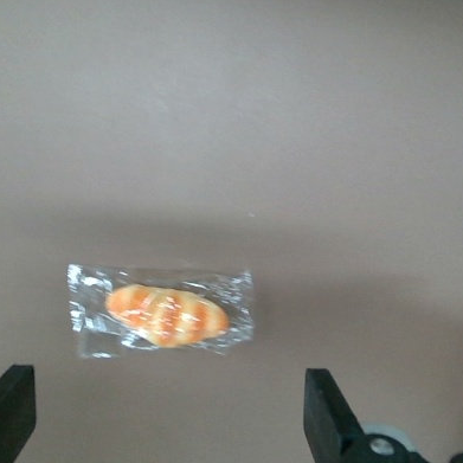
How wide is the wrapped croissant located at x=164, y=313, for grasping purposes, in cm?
6.5
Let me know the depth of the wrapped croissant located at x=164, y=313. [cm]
49.5
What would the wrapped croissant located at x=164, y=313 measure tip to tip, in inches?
5.4
